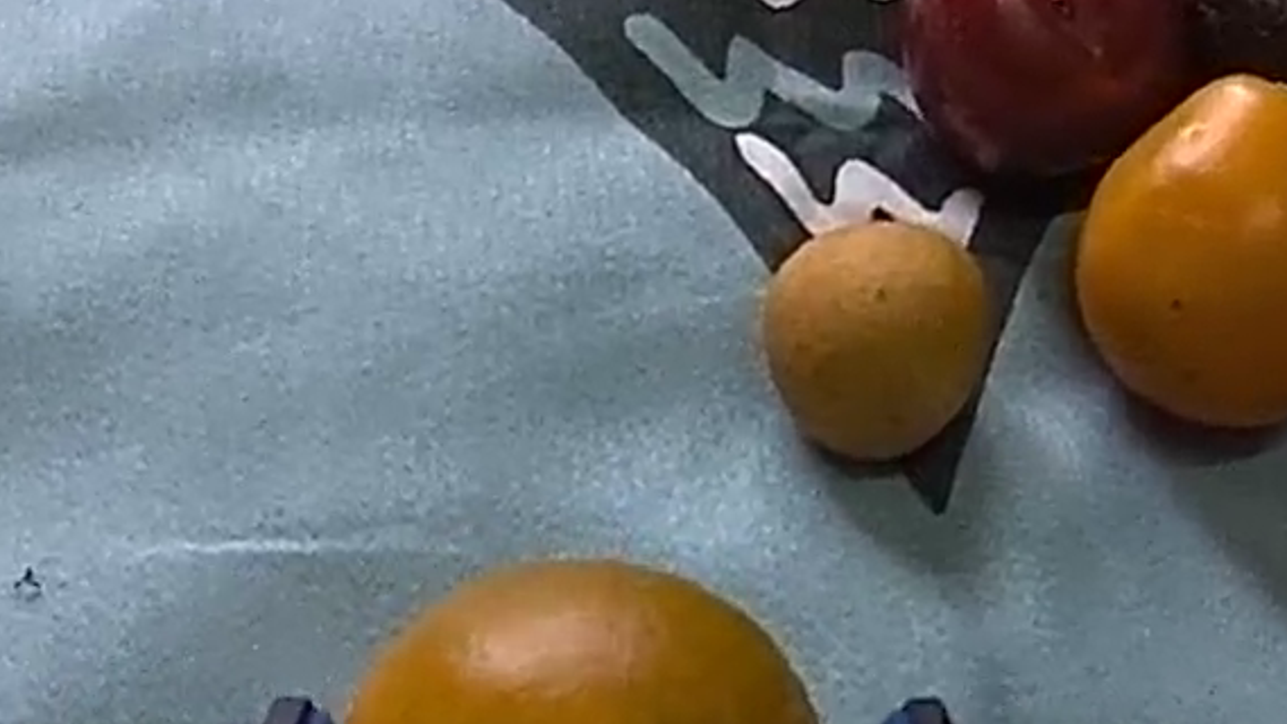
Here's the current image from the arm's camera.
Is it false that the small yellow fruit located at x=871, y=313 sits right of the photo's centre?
No.
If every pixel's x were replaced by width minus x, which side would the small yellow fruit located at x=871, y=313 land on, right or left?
Left.
